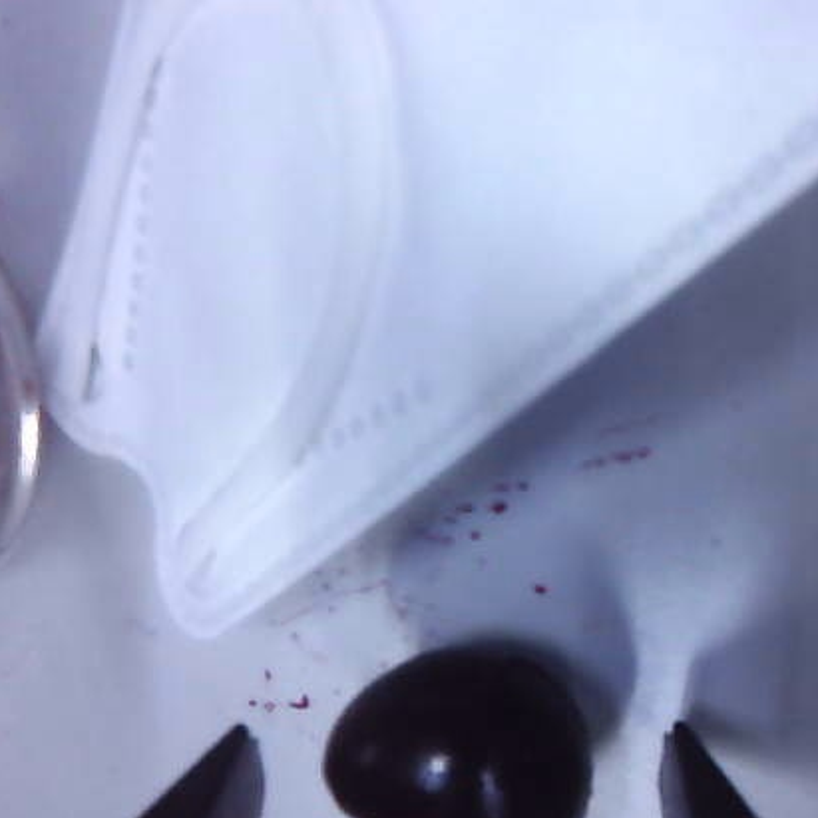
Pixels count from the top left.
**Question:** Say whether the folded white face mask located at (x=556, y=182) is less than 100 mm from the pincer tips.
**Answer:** Yes

